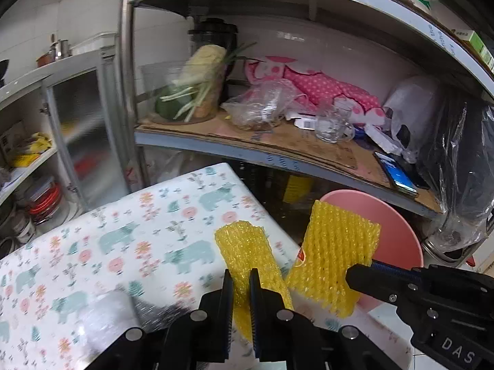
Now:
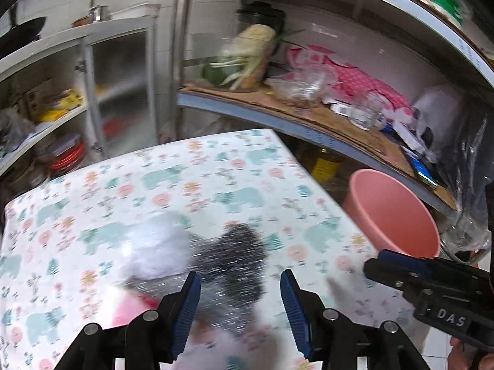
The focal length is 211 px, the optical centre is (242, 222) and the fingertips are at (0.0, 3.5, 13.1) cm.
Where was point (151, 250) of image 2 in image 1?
[101, 332]
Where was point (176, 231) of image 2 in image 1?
[120, 314]
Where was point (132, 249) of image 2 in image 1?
[85, 332]
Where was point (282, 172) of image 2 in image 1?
[237, 215]
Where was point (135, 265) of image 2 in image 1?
[92, 343]
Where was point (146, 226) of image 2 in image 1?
[93, 312]
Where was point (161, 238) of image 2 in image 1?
[107, 323]
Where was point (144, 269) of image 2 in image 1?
[101, 346]
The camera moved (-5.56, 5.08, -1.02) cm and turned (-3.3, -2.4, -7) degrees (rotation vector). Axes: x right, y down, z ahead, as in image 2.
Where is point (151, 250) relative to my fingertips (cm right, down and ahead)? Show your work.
Match in image 1: (101, 332)
Lens distortion: too large to triangulate
Depth by eye ≈ 15.5 cm
Right of the camera ≈ -7.2 cm
Down from the camera ≈ 2.2 cm
From the fingertips = (right, down, depth) - fingertips = (-7.2, 2.2, 15.5) - (0.0, 3.5, 13.1) = (-7.2, -1.3, 2.4) cm
Between the fingers? no
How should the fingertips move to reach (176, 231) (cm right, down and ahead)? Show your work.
Match in image 1: (120, 314)
Lens distortion: too large to triangulate
Depth by eye ≈ 16.5 cm
Right of the camera = (x - centre x) · depth / focal length = (176 - 242) · 16.5 / 211 = -5.2 cm
Down from the camera = (y - centre y) · depth / focal length = (231 - 222) · 16.5 / 211 = 0.7 cm
From the fingertips = (right, down, depth) - fingertips = (-5.2, 0.7, 16.5) - (0.0, 3.5, 13.1) = (-5.2, -2.8, 3.4) cm
Between the fingers? no
